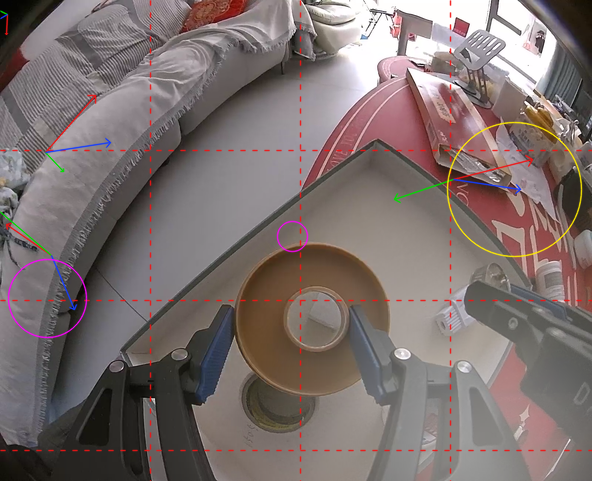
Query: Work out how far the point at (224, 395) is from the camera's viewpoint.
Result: 13.9 cm
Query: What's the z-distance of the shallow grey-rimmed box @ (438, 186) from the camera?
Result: 16.0 cm
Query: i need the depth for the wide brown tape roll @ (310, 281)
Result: 11.7 cm
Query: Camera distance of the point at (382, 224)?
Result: 18.1 cm
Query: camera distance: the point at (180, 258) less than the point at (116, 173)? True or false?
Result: False
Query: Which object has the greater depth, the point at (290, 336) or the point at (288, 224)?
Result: The point at (288, 224)
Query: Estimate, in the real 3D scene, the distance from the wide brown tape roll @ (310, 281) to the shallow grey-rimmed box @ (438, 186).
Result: 14.3 cm
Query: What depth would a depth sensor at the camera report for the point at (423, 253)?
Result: 16.7 cm
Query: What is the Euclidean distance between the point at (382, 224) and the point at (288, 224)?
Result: 8.0 cm
